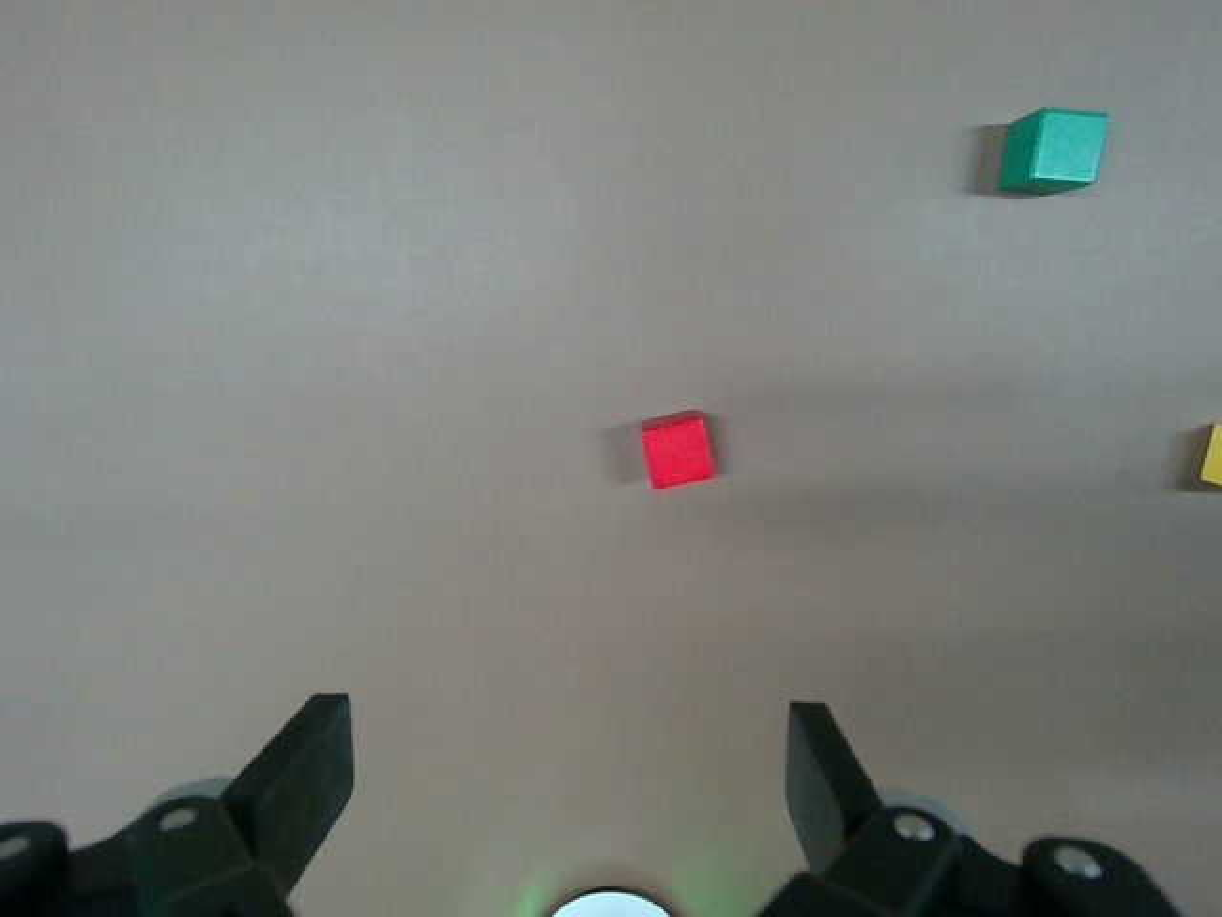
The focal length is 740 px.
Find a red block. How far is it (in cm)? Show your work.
Pixel: (676, 438)
Endpoints: (669, 414), (684, 483)
Apparent size = √((684 − 669)² + (483 − 414)²) = 71 px
Physical size ≈ 5.6 cm
Distance = focal length × physical size ÷ apparent size = 740 × 5.6 ÷ 71 = 58.4 cm
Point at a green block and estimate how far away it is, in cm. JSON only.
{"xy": [1054, 144], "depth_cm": 53.0}
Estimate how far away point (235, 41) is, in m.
0.563
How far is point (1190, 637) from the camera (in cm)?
66.4
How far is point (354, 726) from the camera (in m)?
0.689
